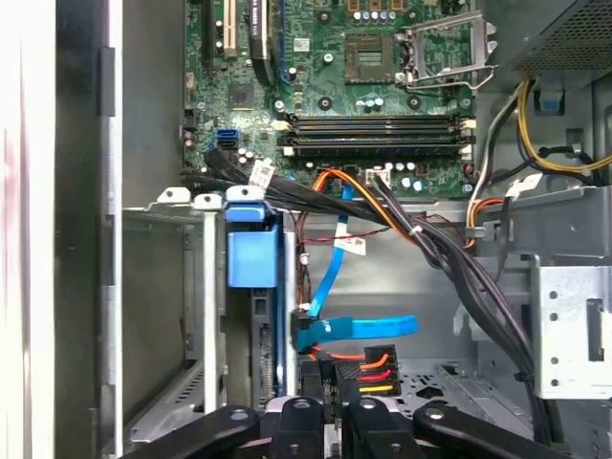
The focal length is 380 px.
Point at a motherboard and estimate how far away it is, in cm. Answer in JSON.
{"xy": [298, 83], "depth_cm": 32.3}
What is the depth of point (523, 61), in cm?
27.5
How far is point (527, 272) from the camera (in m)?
0.320
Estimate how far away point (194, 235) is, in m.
0.336
